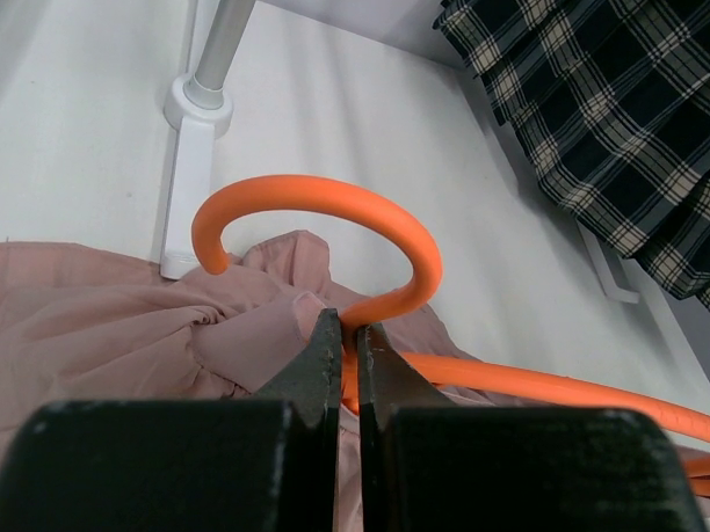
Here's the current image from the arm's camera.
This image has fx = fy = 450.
1. In the actual world, the spot at pixel (401, 44) is how far from the spot at pixel (109, 349)?
A: 59 centimeters
B: 89 centimeters
C: 134 centimeters
D: 39 centimeters
A
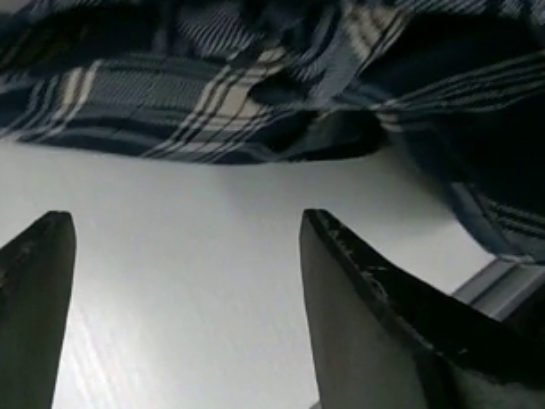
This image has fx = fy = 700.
2. In the actual world, the spot at pixel (158, 402) is how far from the spot at pixel (415, 77)?
A: 9 centimeters
B: 19 centimeters
B
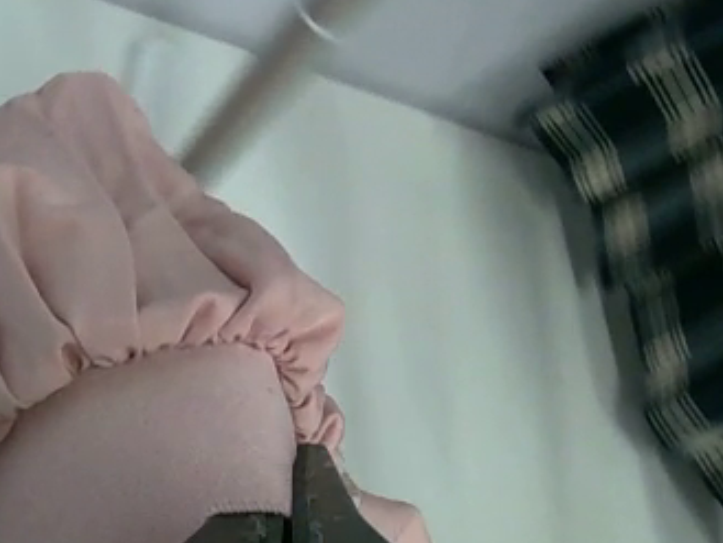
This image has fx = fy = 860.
3. In the actual world, the spot at pixel (176, 49) is how far from the spot at pixel (49, 330)?
A: 236 centimeters
B: 495 centimeters
C: 53 centimeters
D: 112 centimeters
C
